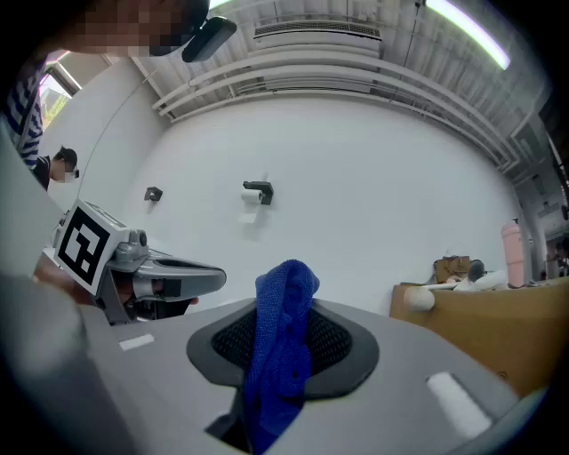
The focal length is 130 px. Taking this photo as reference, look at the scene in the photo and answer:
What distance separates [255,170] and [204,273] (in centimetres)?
89.6

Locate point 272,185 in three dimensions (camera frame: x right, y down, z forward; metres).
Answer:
(-0.080, -0.277, 0.836)

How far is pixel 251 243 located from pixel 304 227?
0.308m

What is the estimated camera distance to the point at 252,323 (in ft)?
0.252

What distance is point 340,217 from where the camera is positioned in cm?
71.1

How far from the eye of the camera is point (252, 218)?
2.365 feet

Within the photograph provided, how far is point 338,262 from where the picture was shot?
640 mm

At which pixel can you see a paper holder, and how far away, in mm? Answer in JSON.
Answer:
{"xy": [257, 192], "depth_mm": 709}

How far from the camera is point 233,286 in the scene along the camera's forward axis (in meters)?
0.674

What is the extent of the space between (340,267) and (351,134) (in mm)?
1045

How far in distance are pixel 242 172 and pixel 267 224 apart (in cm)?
45.7

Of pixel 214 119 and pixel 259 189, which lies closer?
pixel 259 189

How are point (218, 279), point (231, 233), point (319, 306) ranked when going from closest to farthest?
point (319, 306) → point (218, 279) → point (231, 233)

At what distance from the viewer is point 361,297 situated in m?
0.570

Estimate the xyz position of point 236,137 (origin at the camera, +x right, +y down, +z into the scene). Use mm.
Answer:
(-452, -844, 1063)

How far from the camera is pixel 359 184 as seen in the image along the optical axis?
29.81 inches

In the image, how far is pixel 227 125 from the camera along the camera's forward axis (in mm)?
1171

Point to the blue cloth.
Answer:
(283,355)

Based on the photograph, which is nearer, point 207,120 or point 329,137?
point 329,137
